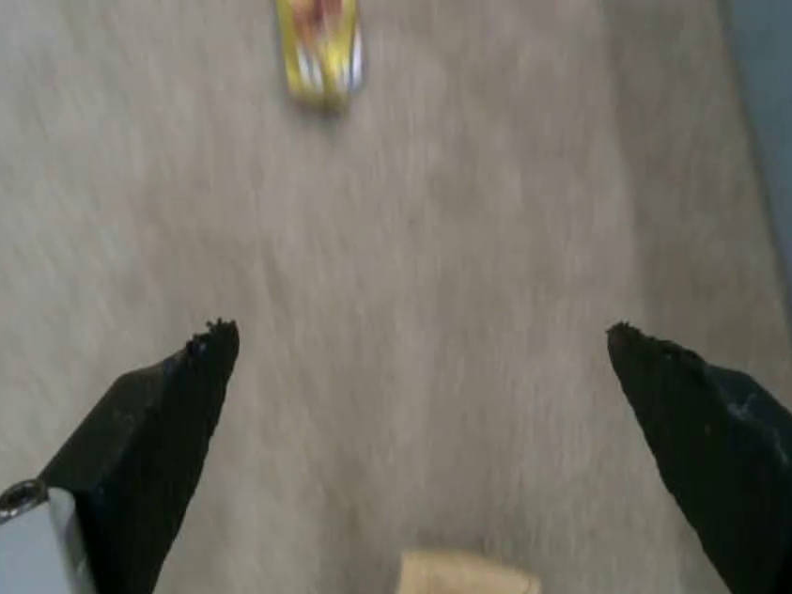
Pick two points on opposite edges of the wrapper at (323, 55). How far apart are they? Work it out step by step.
Actual size ≈ 7.2 cm
Edge pixels: (280, 55), (363, 55)
Apparent size = 363 − 280 = 83 px
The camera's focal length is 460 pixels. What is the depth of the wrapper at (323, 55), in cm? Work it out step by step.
Depth = focal length × actual size / apparent size = 460 × 7.2 / 83 = 39.9 cm
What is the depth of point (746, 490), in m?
0.083
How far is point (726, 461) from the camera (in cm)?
8.7
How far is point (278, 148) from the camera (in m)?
0.375
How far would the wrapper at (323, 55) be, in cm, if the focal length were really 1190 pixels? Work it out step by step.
Depth = focal length × actual size / apparent size = 1190 × 7.2 / 83 = 103.2 cm
